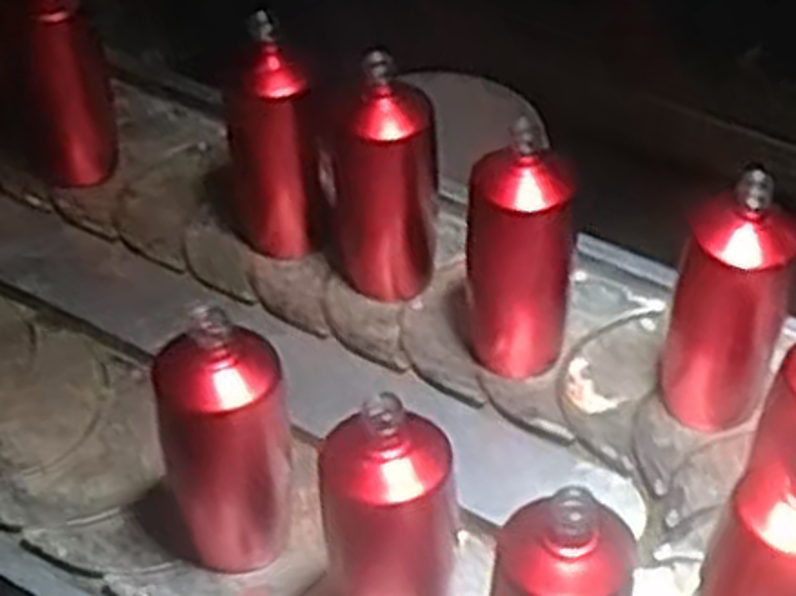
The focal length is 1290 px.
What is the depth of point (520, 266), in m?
0.97
